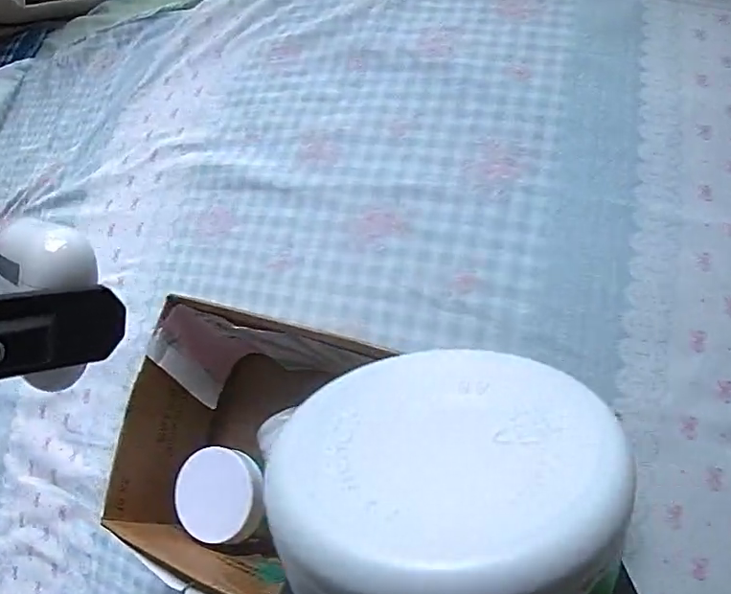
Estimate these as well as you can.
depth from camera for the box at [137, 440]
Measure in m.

About 0.399 m from the camera.

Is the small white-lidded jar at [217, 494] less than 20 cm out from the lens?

no

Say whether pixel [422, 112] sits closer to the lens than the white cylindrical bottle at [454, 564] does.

no

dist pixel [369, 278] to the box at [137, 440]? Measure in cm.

~21.8 cm

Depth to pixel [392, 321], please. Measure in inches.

About 17.7 in.

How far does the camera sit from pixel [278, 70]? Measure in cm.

Pixel [278, 70] sits about 61.5 cm away.

